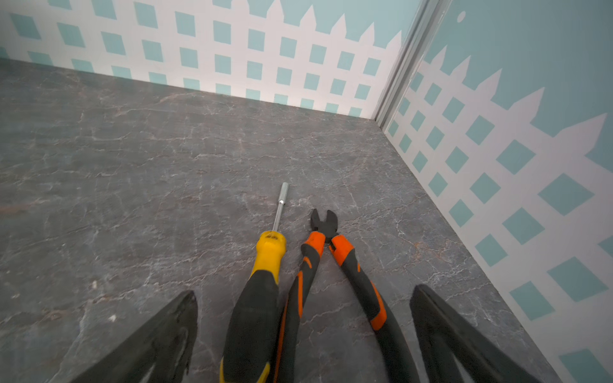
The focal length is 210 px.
1. left or right to line up w/ the yellow nut driver? Answer in JSON.
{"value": "left"}
2. How far forward along the tool axis does the yellow nut driver sit relative to the gripper's fingertips (centimetres)? Answer in JSON.
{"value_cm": 7.7}
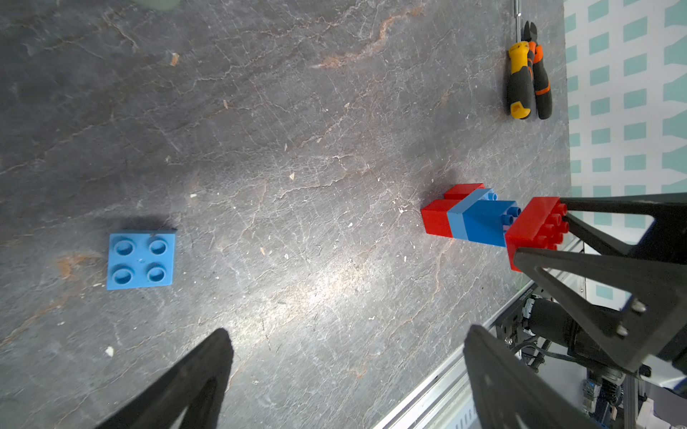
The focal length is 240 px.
3. left or right to line up w/ the loose light-blue brick? Answer in JSON.
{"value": "left"}
4. How far forward along the tool axis does the loose light-blue brick sit relative to the gripper's fingertips (centimetres)? Answer in JSON.
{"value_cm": 5.7}
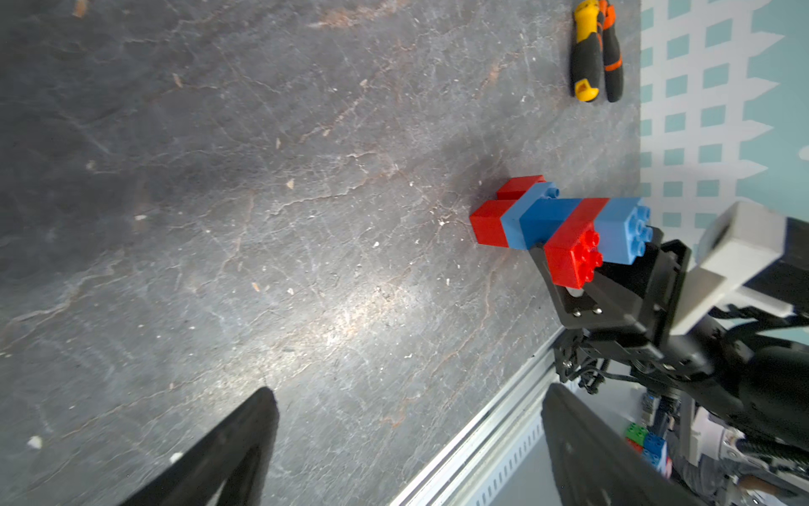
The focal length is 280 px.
5. left or right to line up w/ the light-blue top brick located at [622, 236]? Answer in JSON.
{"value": "right"}
6. How far forward along the tool axis does the light-blue top brick located at [622, 236] sit relative to the gripper's fingertips (centimetres)? Answer in JSON.
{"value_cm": 11.0}
